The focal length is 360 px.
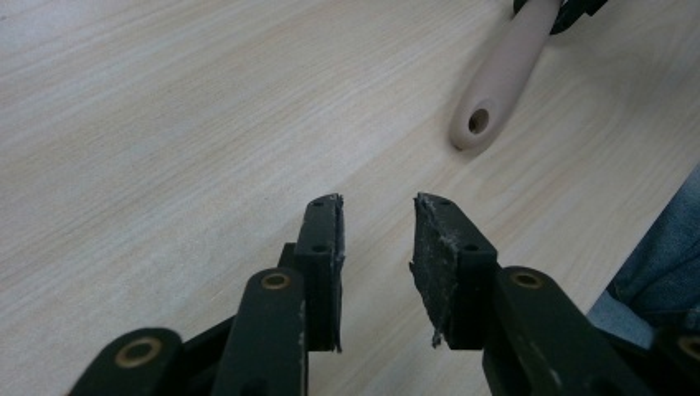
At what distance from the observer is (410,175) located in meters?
0.157

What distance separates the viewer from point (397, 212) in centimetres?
14.9

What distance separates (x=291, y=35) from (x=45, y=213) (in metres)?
0.122

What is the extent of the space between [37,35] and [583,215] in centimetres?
24.9

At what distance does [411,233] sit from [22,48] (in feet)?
0.558

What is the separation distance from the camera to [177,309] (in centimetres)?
11.9

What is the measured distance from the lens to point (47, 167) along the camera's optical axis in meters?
0.125

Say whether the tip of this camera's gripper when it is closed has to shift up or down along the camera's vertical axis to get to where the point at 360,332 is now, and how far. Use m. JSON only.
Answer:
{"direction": "down", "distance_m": 0.042}

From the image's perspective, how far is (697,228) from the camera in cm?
25.4

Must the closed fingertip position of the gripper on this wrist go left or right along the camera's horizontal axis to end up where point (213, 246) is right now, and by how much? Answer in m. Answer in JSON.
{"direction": "left", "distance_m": 0.059}

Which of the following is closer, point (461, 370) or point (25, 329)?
point (25, 329)

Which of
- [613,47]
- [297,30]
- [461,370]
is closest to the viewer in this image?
[461,370]

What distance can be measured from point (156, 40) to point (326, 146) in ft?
0.284

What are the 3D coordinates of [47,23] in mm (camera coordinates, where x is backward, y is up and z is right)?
(-145, 71, -123)

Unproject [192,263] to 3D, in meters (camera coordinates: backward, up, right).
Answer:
(-0.125, -0.023, -0.055)

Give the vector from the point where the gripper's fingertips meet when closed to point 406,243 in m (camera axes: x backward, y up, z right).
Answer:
(-0.032, -0.012, 0.013)

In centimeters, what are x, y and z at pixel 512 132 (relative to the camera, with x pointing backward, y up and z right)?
(-17.8, 3.2, 8.2)

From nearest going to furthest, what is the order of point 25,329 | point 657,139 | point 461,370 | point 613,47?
point 25,329 → point 461,370 → point 657,139 → point 613,47

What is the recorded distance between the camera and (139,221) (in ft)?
0.413

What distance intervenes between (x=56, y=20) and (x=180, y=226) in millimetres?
104

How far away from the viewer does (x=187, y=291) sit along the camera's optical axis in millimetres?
122

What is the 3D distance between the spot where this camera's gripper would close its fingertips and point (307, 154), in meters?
0.052

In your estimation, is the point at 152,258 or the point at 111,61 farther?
the point at 111,61

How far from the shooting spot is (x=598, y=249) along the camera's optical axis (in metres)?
0.163

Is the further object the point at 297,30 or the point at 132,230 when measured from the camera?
the point at 297,30

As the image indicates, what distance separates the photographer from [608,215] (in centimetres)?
17.2

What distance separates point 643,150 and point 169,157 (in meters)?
0.236
